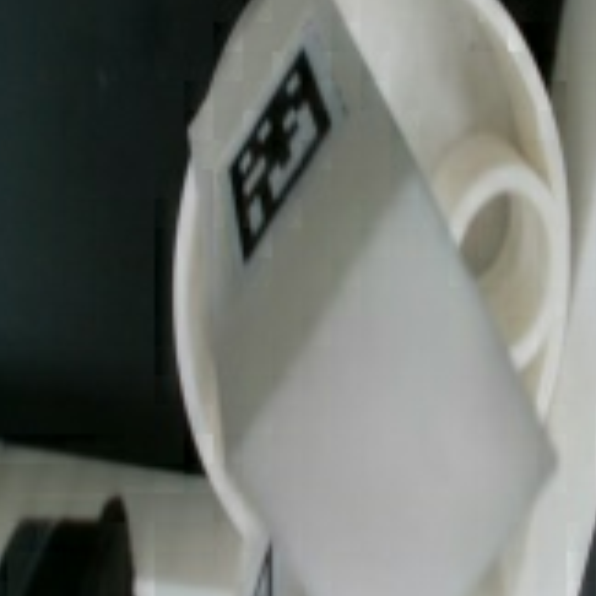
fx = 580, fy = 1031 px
### Say the depth of the spot at pixel x=218, y=90. I need it in m. Roughly is fine.
0.13 m

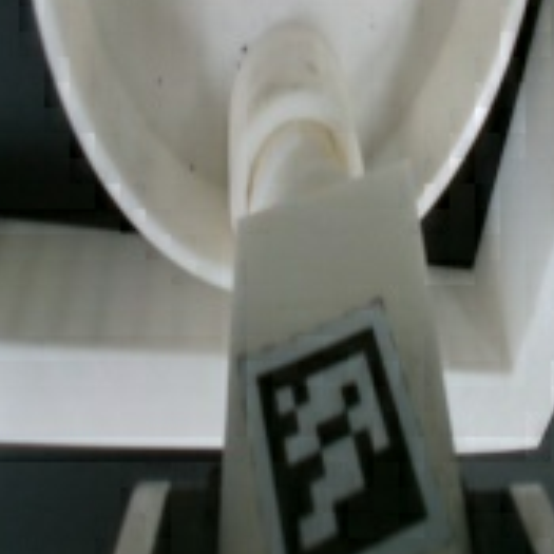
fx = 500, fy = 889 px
### Say the depth of the spot at pixel x=273, y=134. I need it in m. Roughly is fine.
0.10 m

